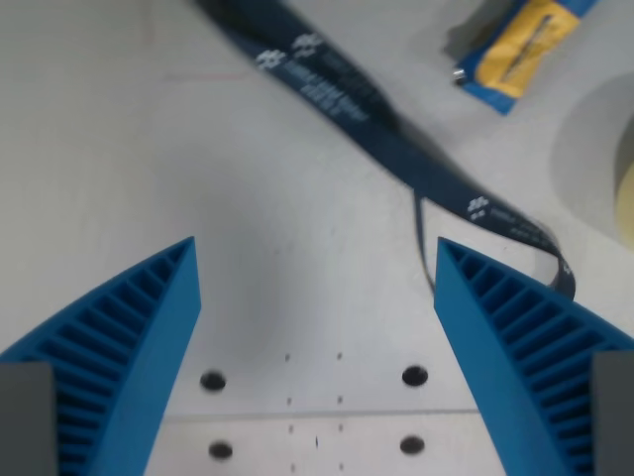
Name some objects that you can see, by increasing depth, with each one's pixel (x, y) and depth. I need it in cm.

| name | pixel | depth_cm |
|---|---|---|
| blue and yellow snack bar | [497, 72] | 30.6 |
| dark blue lanyard | [277, 41] | 31.9 |

